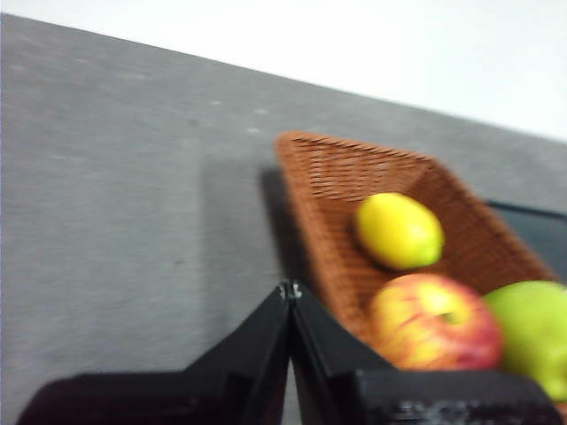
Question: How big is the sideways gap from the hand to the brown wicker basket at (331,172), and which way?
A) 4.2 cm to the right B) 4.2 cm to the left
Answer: A)

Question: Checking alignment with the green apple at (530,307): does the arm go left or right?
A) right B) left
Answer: A)

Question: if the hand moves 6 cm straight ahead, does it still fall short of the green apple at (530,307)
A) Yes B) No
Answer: A)

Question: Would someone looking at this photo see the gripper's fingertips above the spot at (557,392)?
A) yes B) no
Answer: A)

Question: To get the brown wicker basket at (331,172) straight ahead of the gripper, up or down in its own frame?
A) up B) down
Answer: B)

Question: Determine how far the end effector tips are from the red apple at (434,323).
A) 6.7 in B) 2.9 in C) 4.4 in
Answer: C)

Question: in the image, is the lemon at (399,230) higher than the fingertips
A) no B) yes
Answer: B)

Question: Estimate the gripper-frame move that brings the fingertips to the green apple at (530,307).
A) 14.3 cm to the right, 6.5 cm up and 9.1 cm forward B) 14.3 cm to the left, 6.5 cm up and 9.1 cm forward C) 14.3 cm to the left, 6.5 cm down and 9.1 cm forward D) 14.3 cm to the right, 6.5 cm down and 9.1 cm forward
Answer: D)

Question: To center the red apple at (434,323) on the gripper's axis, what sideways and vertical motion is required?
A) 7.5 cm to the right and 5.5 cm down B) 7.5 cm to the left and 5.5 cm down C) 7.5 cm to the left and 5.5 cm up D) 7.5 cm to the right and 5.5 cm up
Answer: A)

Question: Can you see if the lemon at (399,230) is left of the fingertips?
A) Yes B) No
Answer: B)

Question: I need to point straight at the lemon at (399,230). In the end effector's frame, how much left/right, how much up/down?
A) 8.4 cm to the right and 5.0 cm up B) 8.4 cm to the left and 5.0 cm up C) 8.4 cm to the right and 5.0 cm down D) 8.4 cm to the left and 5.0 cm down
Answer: C)

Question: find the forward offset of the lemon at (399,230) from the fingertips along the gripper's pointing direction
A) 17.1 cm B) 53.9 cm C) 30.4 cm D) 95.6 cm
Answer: A)

